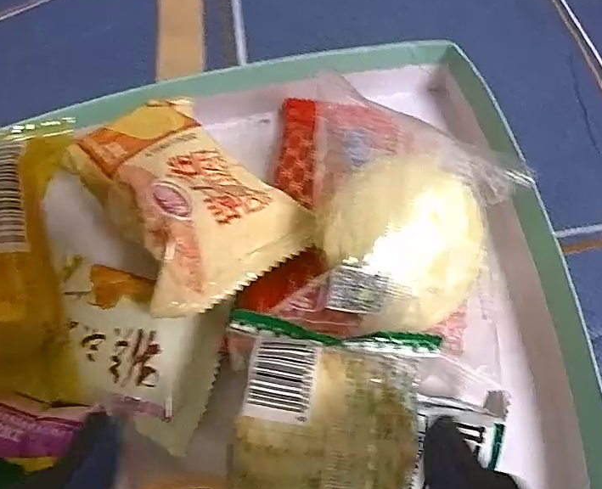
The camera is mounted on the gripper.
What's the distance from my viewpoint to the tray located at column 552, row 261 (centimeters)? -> 17.1 centimeters.
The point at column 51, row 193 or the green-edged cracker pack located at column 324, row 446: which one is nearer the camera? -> The green-edged cracker pack located at column 324, row 446.
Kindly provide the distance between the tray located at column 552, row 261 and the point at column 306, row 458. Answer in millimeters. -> 111 millimeters.
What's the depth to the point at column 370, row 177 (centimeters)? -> 15.4 centimeters.
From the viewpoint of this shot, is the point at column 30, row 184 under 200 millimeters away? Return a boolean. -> True
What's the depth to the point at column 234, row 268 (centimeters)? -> 16.9 centimeters.
